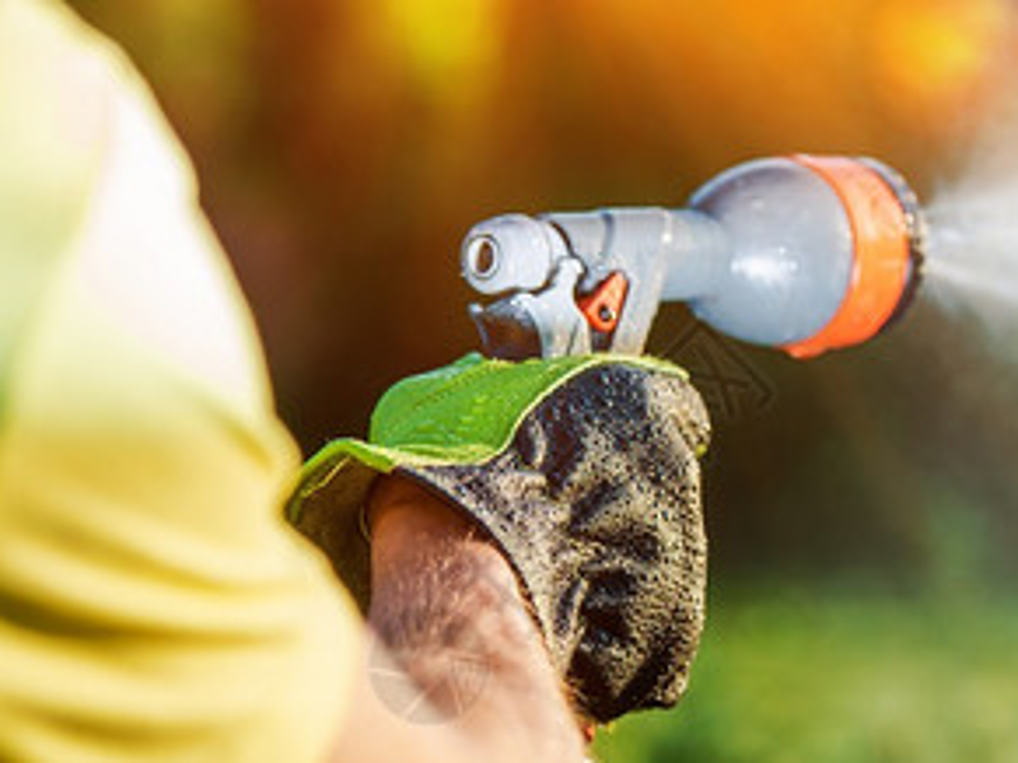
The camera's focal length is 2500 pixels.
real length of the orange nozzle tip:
6.3 cm
